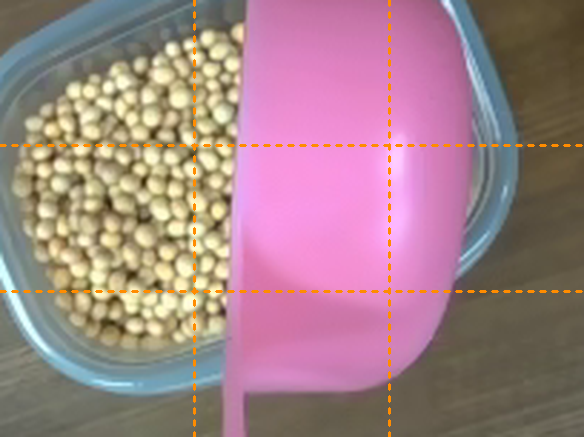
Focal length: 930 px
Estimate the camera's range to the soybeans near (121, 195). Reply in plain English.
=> I'd say 289 millimetres.
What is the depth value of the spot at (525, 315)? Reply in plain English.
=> Looks like 345 millimetres.
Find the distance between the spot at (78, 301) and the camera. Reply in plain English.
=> About 287 millimetres.
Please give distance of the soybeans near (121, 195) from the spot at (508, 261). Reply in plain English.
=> Approximately 146 millimetres.
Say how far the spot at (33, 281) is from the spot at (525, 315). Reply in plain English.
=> 178 millimetres
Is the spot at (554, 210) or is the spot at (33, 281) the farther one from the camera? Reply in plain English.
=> The spot at (554, 210) is deeper.
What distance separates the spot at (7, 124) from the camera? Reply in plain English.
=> Roughly 288 millimetres.
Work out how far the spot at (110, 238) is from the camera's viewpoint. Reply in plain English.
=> Depth: 287 millimetres.
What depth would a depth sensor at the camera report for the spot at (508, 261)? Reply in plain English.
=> That's 346 millimetres.
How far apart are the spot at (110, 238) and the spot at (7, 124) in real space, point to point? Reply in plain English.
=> Looks like 48 millimetres.
